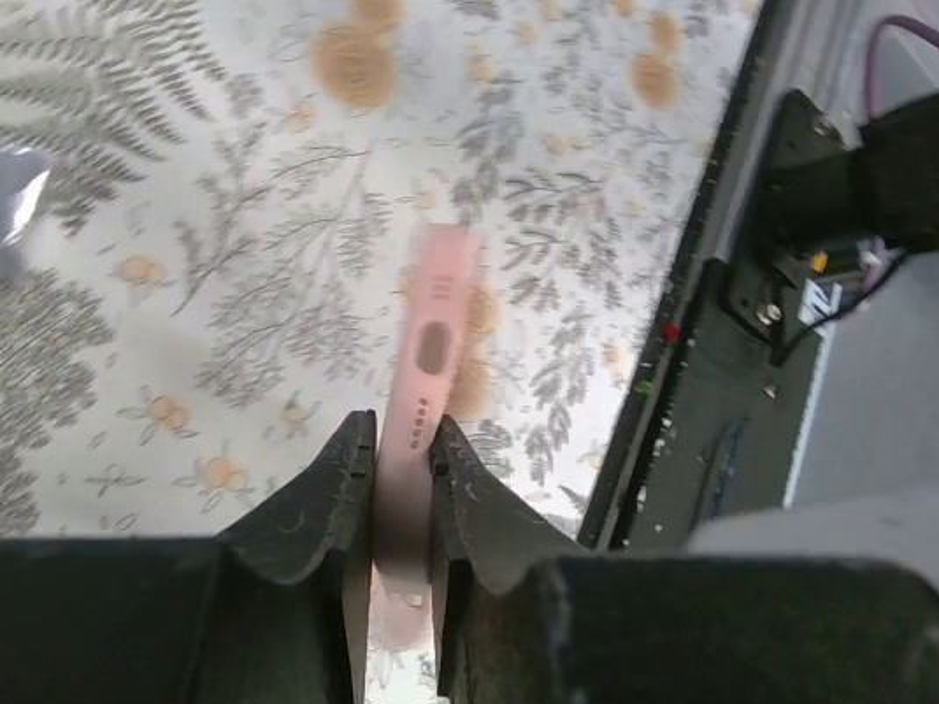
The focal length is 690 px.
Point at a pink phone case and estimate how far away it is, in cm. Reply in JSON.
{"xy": [434, 352], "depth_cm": 12.9}
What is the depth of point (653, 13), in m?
0.464
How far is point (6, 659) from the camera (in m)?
0.031
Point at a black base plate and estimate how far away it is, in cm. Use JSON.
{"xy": [704, 441], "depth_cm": 43.7}
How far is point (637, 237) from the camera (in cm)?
43.3
